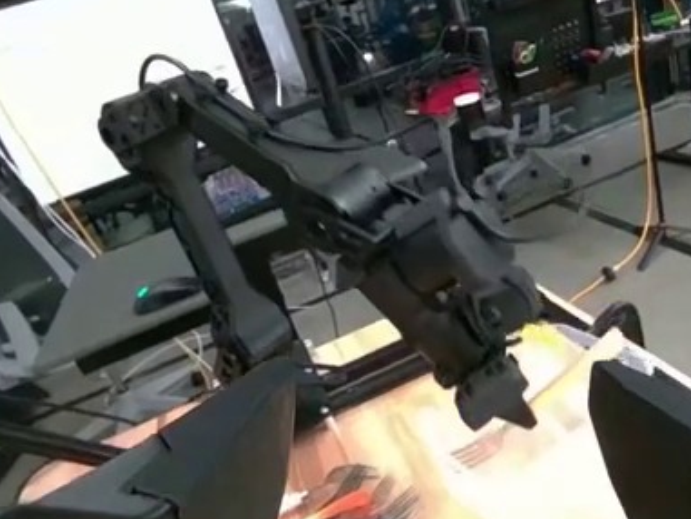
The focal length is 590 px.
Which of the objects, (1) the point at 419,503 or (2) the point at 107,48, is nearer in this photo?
(1) the point at 419,503

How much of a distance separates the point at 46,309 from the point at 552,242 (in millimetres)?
2251

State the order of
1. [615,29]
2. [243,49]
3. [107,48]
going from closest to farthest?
[615,29]
[107,48]
[243,49]

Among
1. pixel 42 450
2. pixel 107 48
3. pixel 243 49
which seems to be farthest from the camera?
pixel 243 49

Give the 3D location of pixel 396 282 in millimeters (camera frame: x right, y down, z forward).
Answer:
(40, 18, 452)

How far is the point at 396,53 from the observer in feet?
11.752

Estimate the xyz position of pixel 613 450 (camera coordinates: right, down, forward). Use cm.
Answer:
(4.4, 3.1, 9.0)

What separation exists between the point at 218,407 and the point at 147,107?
20.35 inches

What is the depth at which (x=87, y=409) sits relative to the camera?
2.729m

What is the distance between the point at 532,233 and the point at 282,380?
124.37 inches

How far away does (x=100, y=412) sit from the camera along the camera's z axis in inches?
104.30

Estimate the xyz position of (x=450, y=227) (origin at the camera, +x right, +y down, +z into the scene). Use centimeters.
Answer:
(7.4, -2.2, 40.5)

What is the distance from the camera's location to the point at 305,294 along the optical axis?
321.9cm

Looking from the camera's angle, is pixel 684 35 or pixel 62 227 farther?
pixel 62 227

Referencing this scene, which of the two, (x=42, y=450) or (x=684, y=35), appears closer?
(x=42, y=450)

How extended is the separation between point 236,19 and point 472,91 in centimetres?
137.2

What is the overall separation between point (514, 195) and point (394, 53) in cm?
112.8

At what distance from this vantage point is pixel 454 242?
40.2cm

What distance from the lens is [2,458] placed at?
266.9 cm

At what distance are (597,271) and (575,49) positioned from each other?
93.4 cm

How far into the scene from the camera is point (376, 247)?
0.436 metres

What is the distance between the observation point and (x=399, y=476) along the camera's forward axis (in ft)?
1.946

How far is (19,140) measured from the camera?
9.252ft
